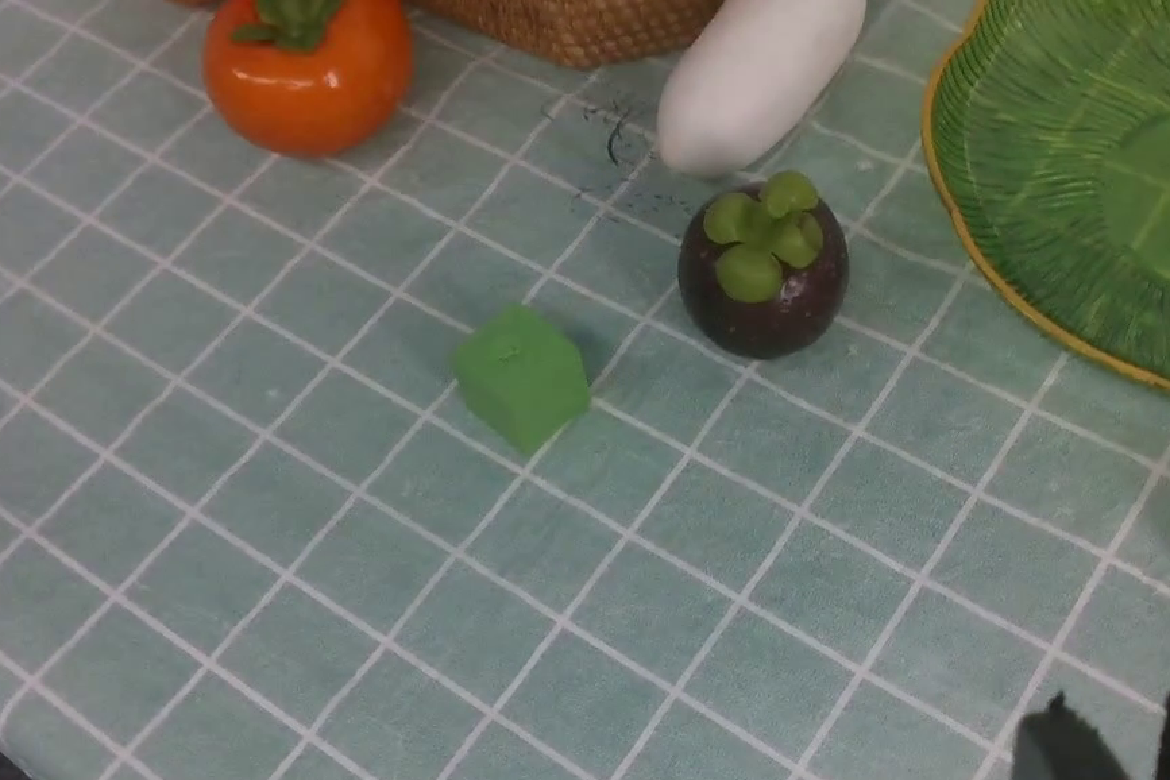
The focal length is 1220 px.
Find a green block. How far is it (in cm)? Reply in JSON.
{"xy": [517, 359], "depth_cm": 43.7}
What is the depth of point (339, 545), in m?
0.445
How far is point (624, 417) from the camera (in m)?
0.461
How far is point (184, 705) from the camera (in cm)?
42.0
